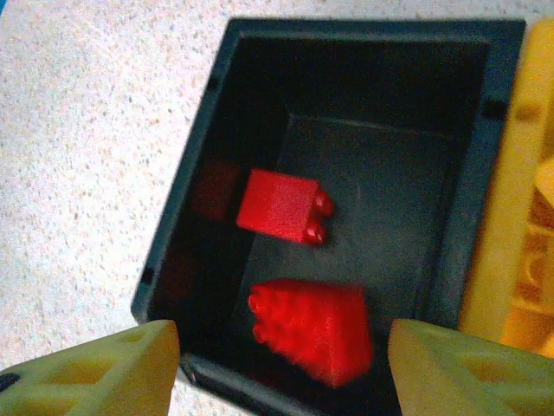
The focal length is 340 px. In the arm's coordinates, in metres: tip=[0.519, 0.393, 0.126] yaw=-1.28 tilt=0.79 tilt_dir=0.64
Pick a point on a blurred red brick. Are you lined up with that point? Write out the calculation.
Blurred red brick: pixel (316, 329)
Spot straight below the gripper: (322, 326)
Offset right in the picture: about -0.002 m
Offset up in the picture: about -0.001 m
Picture right, in the arm's axes = (cos(yaw), sin(yaw)) = (cos(-1.28), sin(-1.28)) = (0.287, -0.958)
Picture up, in the arm's axes = (-sin(yaw), cos(yaw)) = (0.958, 0.287)
Move = offset right * picture right + offset up * picture up = -0.002 * (0.287, -0.958) + (-0.001) * (0.958, 0.287) = (-0.002, 0.002) m
Target = tip + move = (0.519, 0.393) + (-0.002, 0.002) = (0.517, 0.395) m
Length of the move = sqrt((-0.002)^2 + 0.002^2) = 0.003 m
Lined up (within 0.02 m)? 0.003 < 0.02, so yes
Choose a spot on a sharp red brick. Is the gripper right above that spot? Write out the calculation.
Sharp red brick: pixel (281, 206)
Spot straight below the gripper: (322, 326)
Offset right in the picture: about -0.023 m
Offset up in the picture: about 0.058 m
Picture right, in the arm's axes = (cos(yaw), sin(yaw)) = (cos(-1.28), sin(-1.28)) = (0.287, -0.958)
Picture up, in the arm's axes = (-sin(yaw), cos(yaw)) = (0.958, 0.287)
Move = offset right * picture right + offset up * picture up = -0.023 * (0.287, -0.958) + 0.058 * (0.958, 0.287) = (0.049, 0.039) m
Target = tip + move = (0.519, 0.393) + (0.049, 0.039) = (0.568, 0.432) m
Length of the move = sqrt(0.049^2 + 0.039^2) = 0.063 m
Lined up (within 0.02 m)? 0.063 >= 0.02, so no
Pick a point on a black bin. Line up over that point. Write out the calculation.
Black bin: pixel (363, 28)
Spot straight below the gripper: (322, 326)
Offset right in the picture: about 0.028 m
Offset up in the picture: about 0.114 m
Picture right, in the arm's axes = (cos(yaw), sin(yaw)) = (cos(-1.28), sin(-1.28)) = (0.287, -0.958)
Picture up, in the arm's axes = (-sin(yaw), cos(yaw)) = (0.958, 0.287)
Move = offset right * picture right + offset up * picture up = 0.028 * (0.287, -0.958) + 0.114 * (0.958, 0.287) = (0.117, 0.006) m
Target = tip + move = (0.519, 0.393) + (0.117, 0.006) = (0.636, 0.399) m
Length of the move = sqrt(0.117^2 + 0.006^2) = 0.117 m
Lined up already (within 0.02 m)? 0.117 >= 0.02, so no
